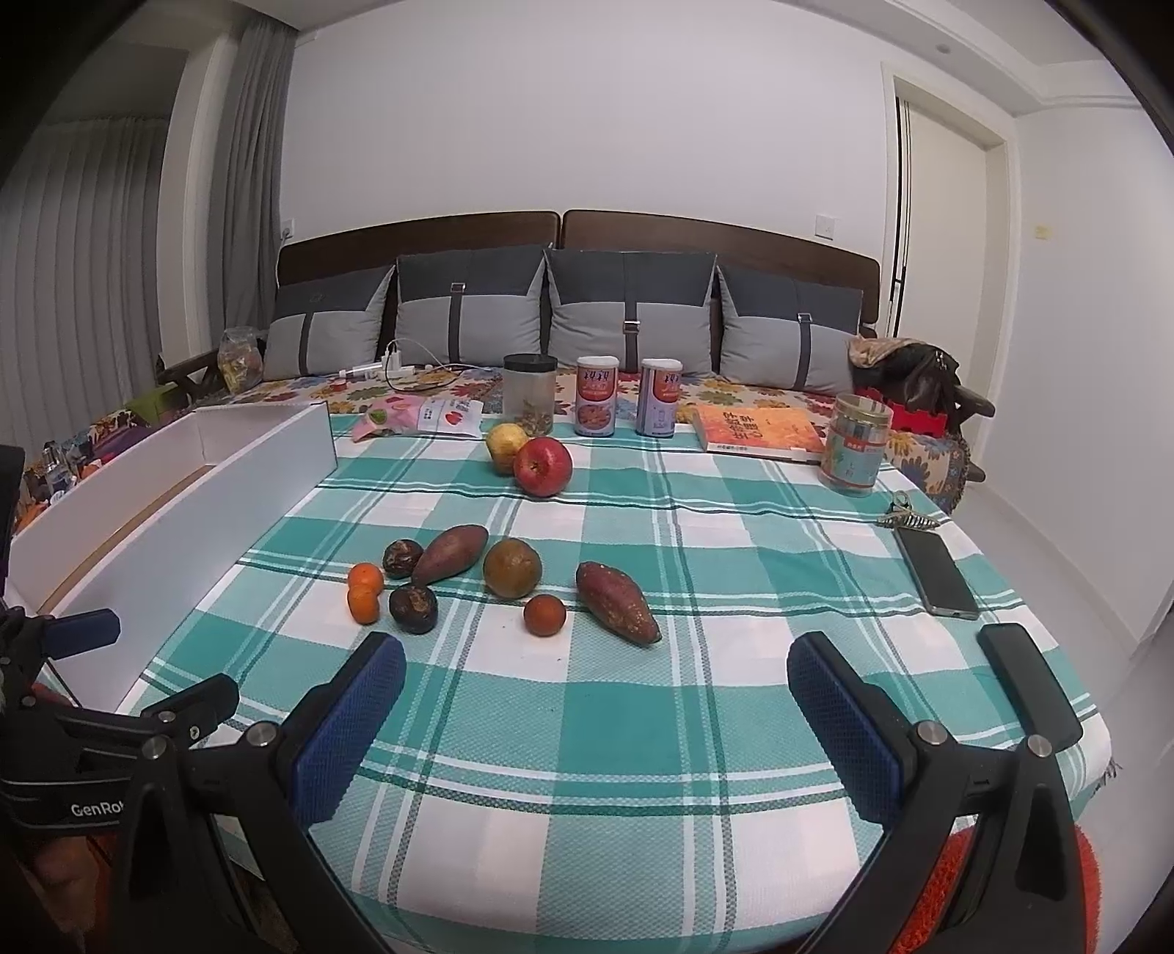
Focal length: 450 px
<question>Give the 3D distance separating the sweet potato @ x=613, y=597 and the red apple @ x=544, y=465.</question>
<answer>That's roughly 8.5 in.</answer>
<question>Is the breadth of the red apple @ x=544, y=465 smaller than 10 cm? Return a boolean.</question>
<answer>true</answer>
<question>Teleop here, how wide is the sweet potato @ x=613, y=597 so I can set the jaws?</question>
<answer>I'd put it at 1.6 in.</answer>
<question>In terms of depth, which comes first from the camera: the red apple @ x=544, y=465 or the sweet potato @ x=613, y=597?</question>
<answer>The sweet potato is nearer the lens.</answer>
